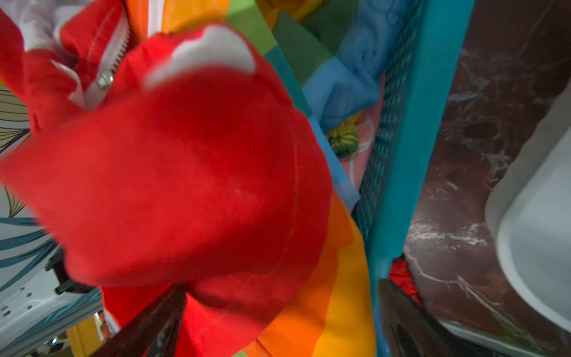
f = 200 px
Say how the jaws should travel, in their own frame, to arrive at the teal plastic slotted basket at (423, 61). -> 6.8 cm to the right, then 9.1 cm up, then 4.8 cm forward
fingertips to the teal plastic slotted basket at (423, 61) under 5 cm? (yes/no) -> no
